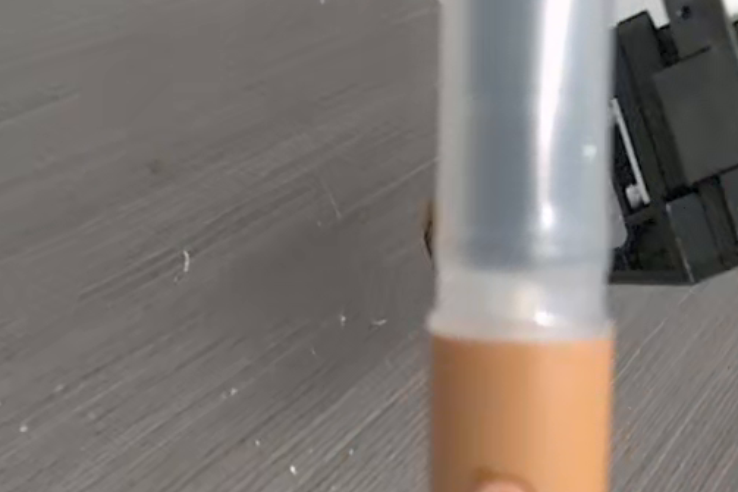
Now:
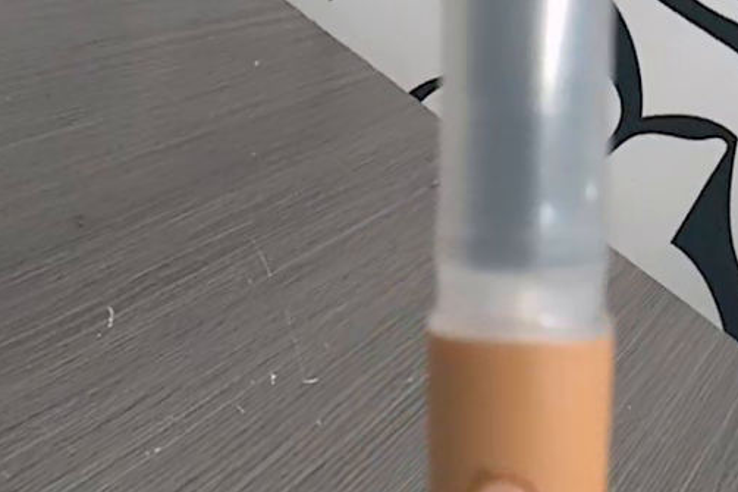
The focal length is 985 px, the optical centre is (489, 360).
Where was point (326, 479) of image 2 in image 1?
[395, 419]
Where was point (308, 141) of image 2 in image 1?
[375, 80]
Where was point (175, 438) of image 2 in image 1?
[249, 380]
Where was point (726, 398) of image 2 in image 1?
out of view
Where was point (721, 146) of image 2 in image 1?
out of view
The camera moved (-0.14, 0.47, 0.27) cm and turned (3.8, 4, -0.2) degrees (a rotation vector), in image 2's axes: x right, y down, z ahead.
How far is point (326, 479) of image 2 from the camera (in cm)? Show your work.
Same point in image 1: (395, 419)
Lens distortion: small, but non-square pixels can throw off triangulation
Estimated depth ~ 41.1 cm
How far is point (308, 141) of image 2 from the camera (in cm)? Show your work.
Same point in image 1: (375, 80)
Lens distortion: small, but non-square pixels can throw off triangulation
Estimated depth ~ 59.5 cm
